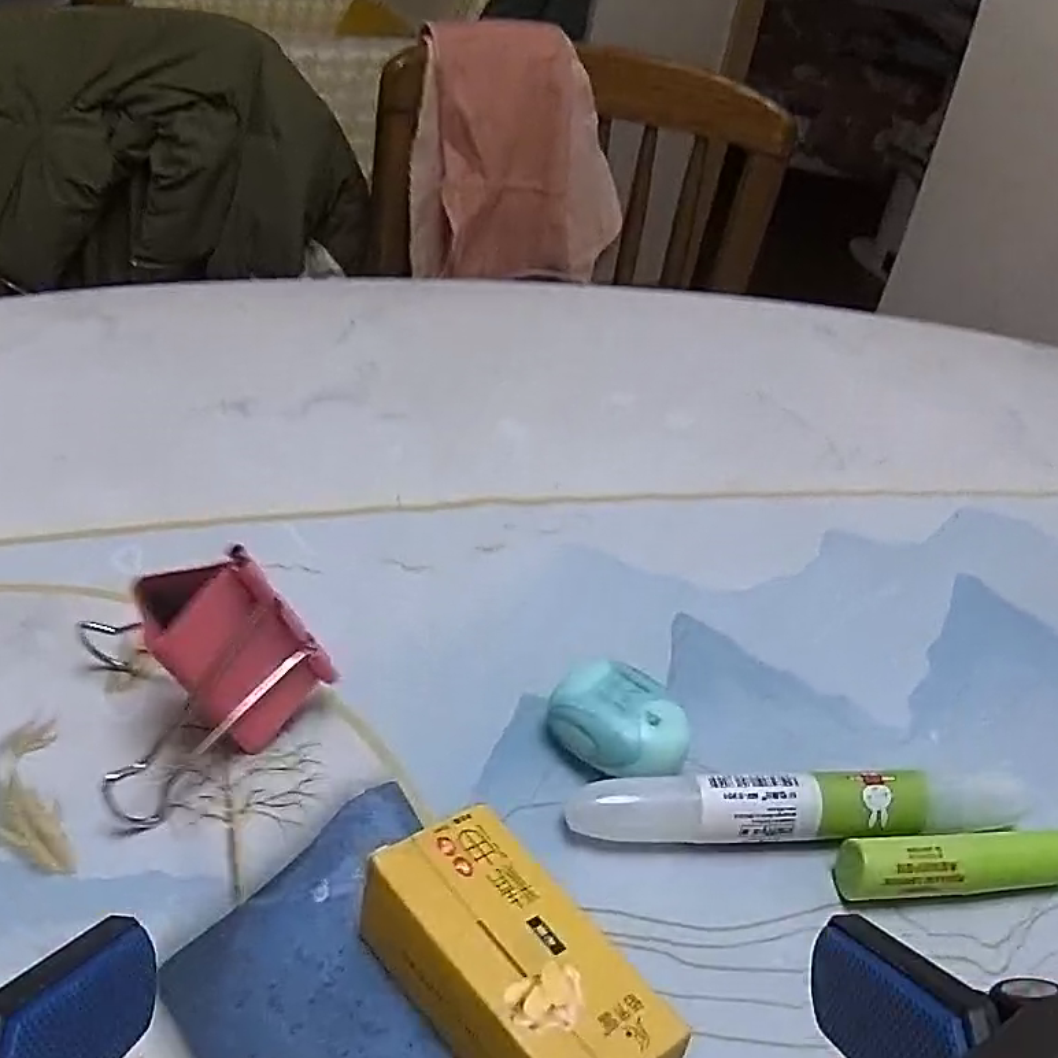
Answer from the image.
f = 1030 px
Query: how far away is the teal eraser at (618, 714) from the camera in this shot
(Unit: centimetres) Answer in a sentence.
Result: The teal eraser at (618, 714) has a depth from the camera of 26.7 cm.
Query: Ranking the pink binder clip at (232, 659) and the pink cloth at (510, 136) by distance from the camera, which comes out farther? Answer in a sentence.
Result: As for the pink binder clip at (232, 659) and the pink cloth at (510, 136), the farther away is the pink cloth.
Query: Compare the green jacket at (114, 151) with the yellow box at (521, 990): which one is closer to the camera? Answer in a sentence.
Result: Out of the green jacket at (114, 151) and the yellow box at (521, 990), closest to the camera is the yellow box.
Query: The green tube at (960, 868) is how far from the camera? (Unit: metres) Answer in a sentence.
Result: The depth of the green tube at (960, 868) is 0.254 m.
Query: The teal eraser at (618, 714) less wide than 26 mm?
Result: No.
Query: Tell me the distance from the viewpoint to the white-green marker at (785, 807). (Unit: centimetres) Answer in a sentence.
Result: The distance from the camera to the white-green marker at (785, 807) is 25.9 cm.
